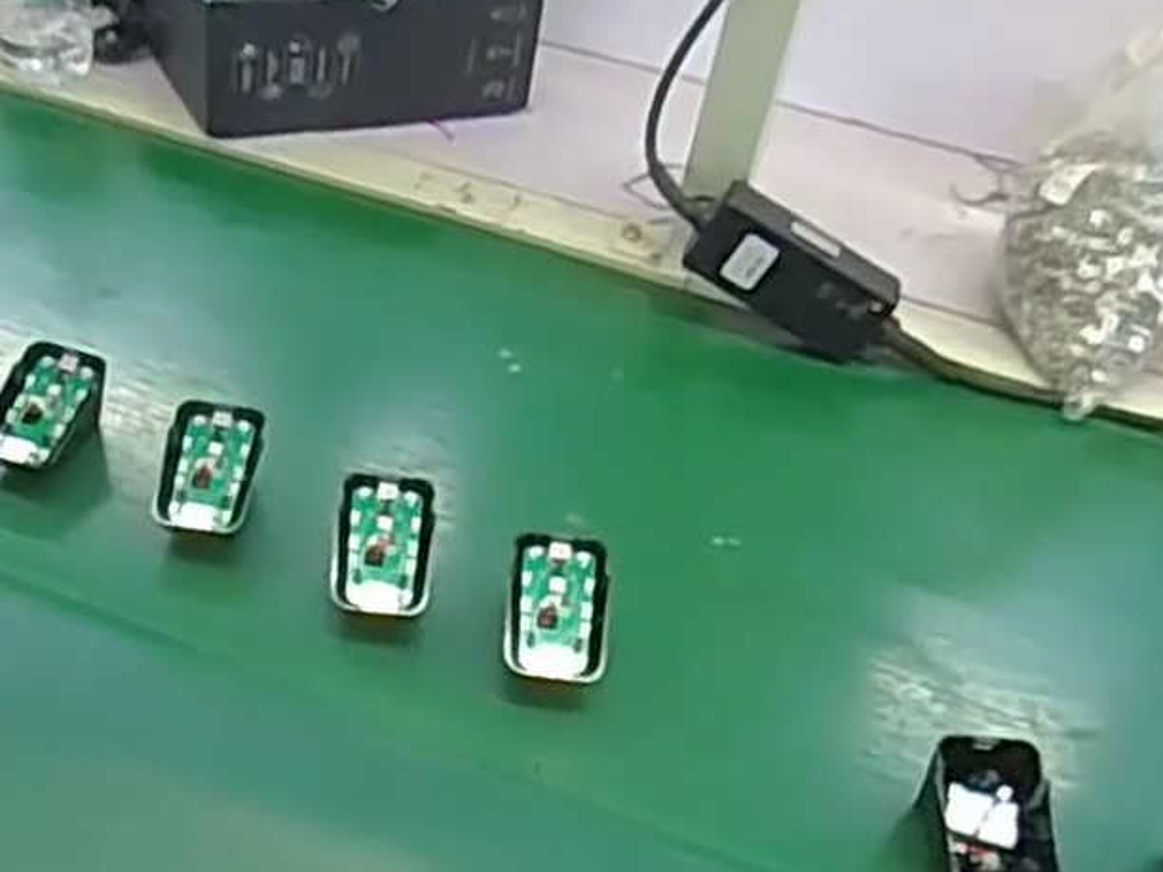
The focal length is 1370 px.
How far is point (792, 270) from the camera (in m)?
0.76
